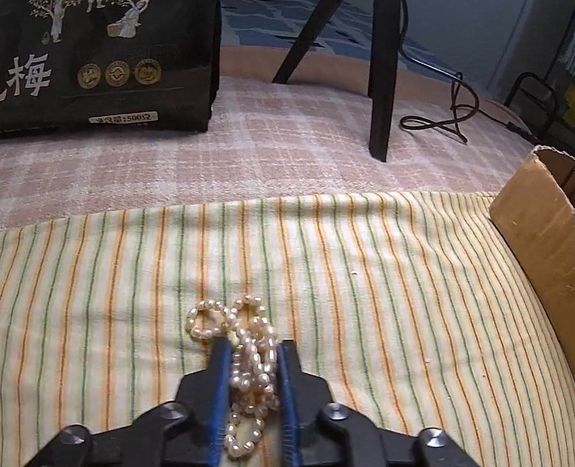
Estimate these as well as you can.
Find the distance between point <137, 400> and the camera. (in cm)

9.3

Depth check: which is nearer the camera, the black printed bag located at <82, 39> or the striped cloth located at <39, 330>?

striped cloth

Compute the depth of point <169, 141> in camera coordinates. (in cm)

18.9

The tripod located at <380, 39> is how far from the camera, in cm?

20.0

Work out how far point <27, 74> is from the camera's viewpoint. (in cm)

14.3

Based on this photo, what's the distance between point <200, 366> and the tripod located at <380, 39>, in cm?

23.3

